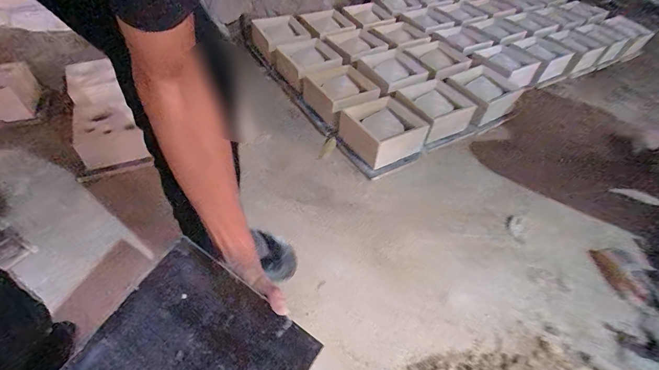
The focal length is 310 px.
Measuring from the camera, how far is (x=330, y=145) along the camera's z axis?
1.02m

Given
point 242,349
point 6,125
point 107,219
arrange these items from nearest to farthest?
1. point 242,349
2. point 107,219
3. point 6,125

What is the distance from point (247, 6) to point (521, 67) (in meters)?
1.20

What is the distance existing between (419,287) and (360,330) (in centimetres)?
19.3

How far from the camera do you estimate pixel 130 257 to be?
0.73 m

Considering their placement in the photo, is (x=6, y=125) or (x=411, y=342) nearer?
(x=411, y=342)

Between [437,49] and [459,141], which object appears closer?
[459,141]

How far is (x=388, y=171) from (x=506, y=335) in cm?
51.0

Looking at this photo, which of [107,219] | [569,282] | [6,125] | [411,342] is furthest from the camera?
[6,125]

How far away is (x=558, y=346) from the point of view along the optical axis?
637 millimetres

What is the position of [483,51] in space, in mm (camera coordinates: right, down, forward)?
(690, -601, 1374)

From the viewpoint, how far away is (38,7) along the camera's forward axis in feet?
3.86

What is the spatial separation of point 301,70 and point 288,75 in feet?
0.33

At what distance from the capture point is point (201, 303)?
0.39m

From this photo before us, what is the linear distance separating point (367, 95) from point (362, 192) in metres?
0.38

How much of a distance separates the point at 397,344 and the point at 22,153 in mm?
1112

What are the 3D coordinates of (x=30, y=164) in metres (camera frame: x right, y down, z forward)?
(-0.831, -0.056, 0.850)

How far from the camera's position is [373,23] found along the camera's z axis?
1.53m

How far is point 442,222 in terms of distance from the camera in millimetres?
898

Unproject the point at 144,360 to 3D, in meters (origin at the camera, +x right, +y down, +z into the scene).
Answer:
(-0.219, 0.207, 0.360)

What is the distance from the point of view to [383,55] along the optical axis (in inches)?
50.95

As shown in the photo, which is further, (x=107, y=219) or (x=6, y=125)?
(x=6, y=125)

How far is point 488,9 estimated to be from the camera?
5.626ft
